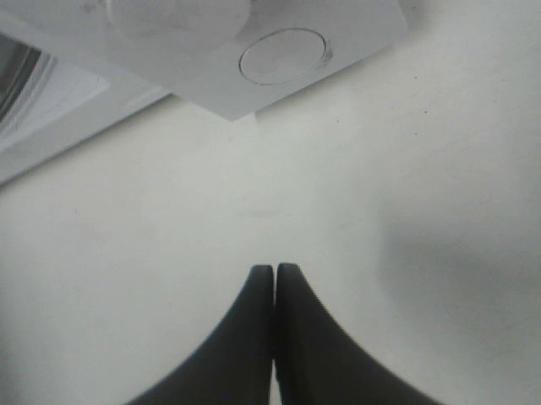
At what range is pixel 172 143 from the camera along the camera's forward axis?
0.255 meters

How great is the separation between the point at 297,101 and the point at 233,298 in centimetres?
10.7

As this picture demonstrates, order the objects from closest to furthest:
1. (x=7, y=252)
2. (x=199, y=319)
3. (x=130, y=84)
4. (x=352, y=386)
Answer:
(x=352, y=386) < (x=130, y=84) < (x=199, y=319) < (x=7, y=252)

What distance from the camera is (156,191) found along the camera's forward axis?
255 mm

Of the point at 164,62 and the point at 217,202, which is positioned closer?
the point at 164,62

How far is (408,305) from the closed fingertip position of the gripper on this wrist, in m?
0.083

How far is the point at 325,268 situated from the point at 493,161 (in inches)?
3.31

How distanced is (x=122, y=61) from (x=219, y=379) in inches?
4.72

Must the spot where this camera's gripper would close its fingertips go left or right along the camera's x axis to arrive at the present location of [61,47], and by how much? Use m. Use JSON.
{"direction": "left", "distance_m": 0.068}

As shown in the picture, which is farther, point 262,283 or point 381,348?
point 381,348

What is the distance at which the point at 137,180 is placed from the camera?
0.868ft

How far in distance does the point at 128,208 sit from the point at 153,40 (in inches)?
6.48

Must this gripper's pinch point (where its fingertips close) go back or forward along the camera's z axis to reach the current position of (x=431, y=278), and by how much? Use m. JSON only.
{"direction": "forward", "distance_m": 0.055}

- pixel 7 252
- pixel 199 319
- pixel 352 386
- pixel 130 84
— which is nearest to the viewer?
pixel 352 386

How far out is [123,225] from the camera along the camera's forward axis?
26.4 centimetres

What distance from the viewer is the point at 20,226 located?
1.023 ft

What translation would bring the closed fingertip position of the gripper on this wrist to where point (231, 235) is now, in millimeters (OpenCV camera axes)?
(-21, -5, 104)

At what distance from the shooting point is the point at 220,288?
223mm

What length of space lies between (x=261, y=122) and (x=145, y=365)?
15.0 cm

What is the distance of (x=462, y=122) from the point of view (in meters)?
0.178

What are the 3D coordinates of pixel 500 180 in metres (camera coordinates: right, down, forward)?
(0.091, -0.002, 0.168)

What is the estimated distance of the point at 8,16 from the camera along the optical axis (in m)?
0.121

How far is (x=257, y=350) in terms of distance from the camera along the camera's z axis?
7.6 cm

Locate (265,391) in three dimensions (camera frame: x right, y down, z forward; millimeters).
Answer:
(-1, 32, 65)

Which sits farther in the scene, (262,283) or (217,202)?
(217,202)

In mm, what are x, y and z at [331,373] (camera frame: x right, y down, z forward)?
(10, 30, 68)

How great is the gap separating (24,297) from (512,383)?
0.970ft
